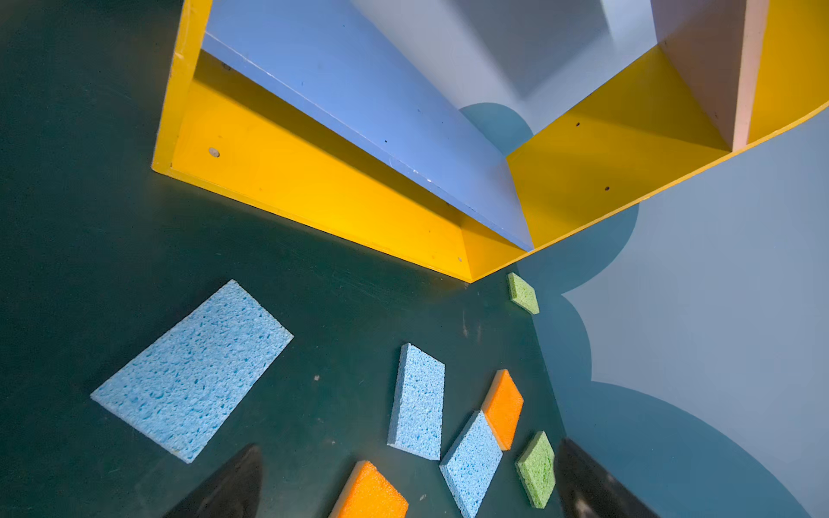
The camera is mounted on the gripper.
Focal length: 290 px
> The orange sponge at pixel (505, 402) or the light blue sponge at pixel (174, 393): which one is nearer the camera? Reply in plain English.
Depth-wise, of the orange sponge at pixel (505, 402) and the light blue sponge at pixel (174, 393), the nearer is the light blue sponge.
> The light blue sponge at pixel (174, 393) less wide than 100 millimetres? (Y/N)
Y
